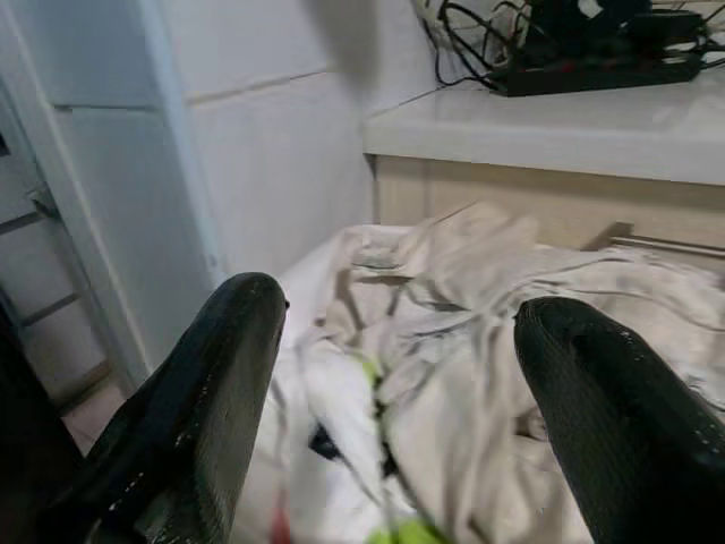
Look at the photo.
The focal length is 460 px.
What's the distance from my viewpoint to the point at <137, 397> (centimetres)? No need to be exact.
6 cm
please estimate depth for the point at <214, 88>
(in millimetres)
303 mm
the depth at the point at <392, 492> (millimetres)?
277 mm
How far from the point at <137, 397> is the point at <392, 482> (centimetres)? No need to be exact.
25 cm
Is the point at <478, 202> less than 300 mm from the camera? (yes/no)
no
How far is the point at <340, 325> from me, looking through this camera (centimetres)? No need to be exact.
35 cm
